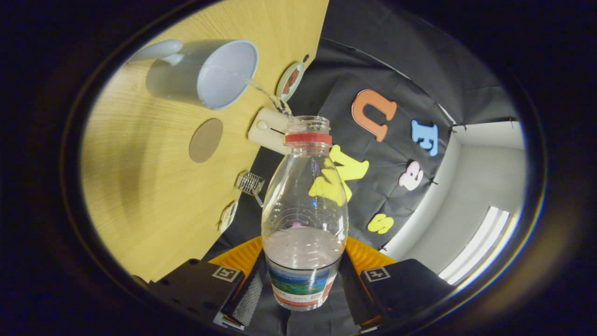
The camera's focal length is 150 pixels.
Depth to point (222, 226), please. [mm] 640 mm
Let me know the depth of point (419, 149). [mm] 897 mm
how far point (378, 109) from point (253, 229)
[mm] 1235 mm
Who is nearer to the camera, point (354, 203) or point (378, 109)? point (378, 109)
Depth check: is point (361, 134) in front of point (385, 246) from the camera's point of view? yes
